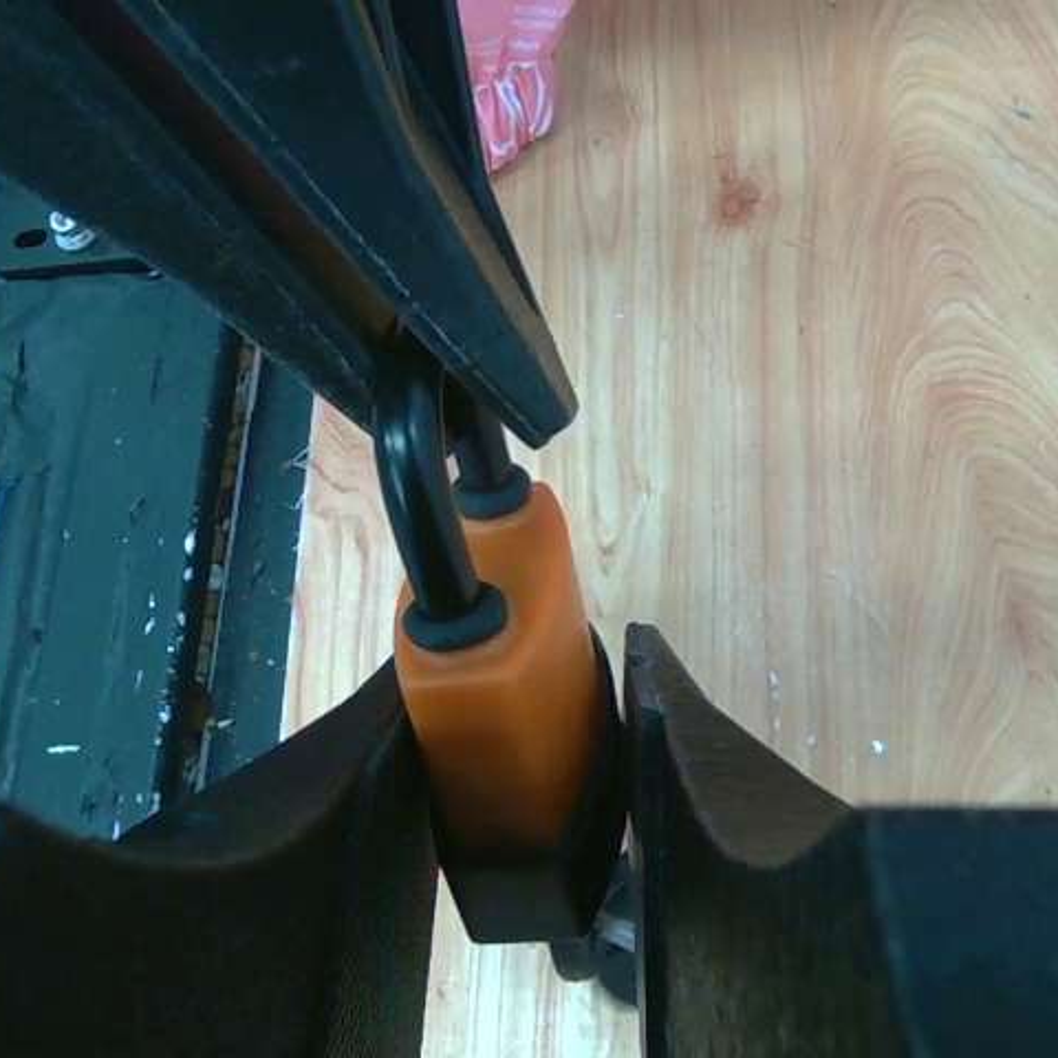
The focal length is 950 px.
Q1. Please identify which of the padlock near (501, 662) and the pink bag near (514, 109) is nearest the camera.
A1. the padlock

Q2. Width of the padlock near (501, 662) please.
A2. 2.2 centimeters

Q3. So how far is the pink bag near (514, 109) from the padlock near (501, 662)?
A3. 19.9 centimeters

